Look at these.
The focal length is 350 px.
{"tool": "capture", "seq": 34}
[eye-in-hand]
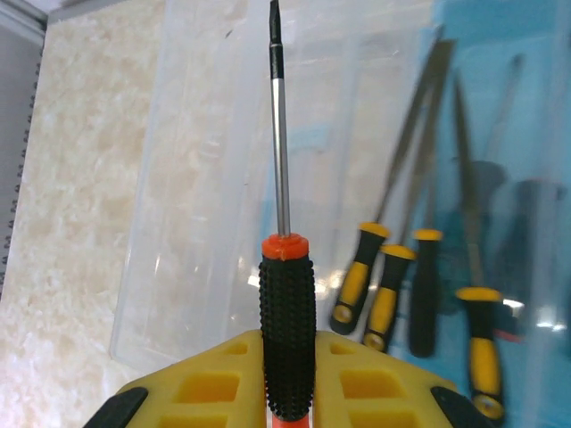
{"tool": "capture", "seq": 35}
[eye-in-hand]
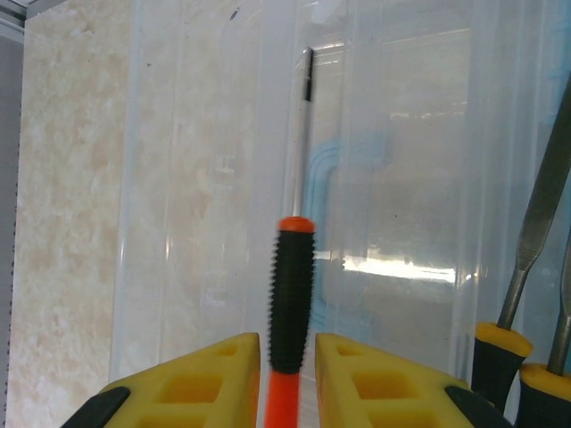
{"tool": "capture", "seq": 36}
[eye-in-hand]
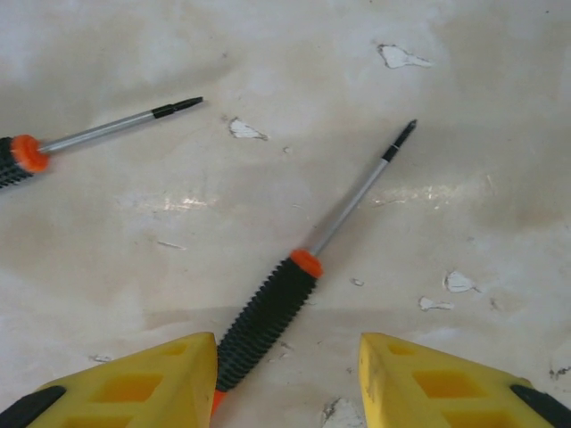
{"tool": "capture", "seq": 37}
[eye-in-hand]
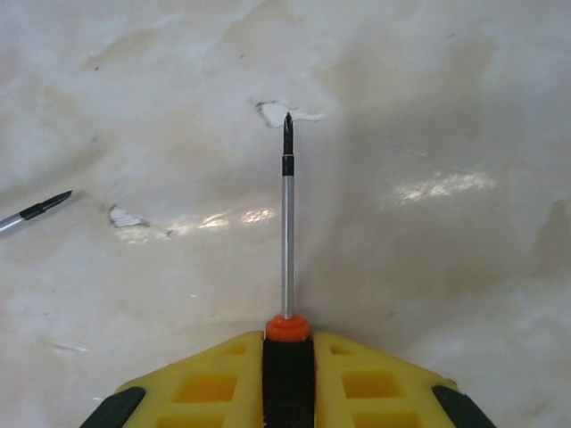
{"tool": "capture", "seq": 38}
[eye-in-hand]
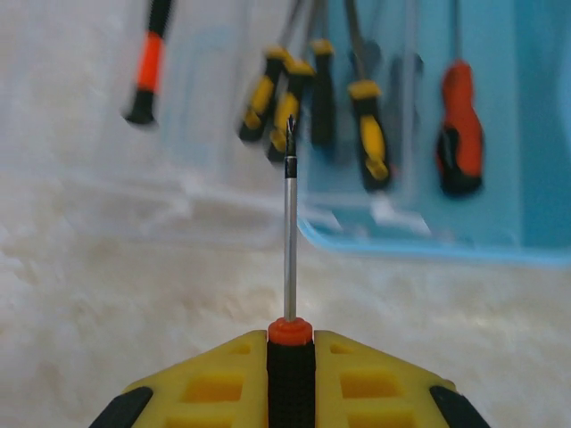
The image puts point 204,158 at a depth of 29.5 centimeters.
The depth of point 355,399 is 6.0 centimeters.
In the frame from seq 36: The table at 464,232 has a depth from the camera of 10.8 centimeters.
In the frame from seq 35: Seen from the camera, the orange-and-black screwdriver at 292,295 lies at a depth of 10.8 centimeters.
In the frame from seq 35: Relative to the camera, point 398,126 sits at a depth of 21.0 centimeters.
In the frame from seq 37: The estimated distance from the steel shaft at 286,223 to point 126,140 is 5.0 centimeters.
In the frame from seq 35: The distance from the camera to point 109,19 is 36.2 centimeters.
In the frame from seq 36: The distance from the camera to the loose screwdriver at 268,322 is 10.4 centimeters.
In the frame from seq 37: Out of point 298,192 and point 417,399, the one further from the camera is point 298,192.
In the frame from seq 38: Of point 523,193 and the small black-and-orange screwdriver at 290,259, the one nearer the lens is the small black-and-orange screwdriver at 290,259.
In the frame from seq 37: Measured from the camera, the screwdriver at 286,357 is 8.3 centimeters away.
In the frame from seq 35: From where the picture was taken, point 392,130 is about 21.2 centimeters away.
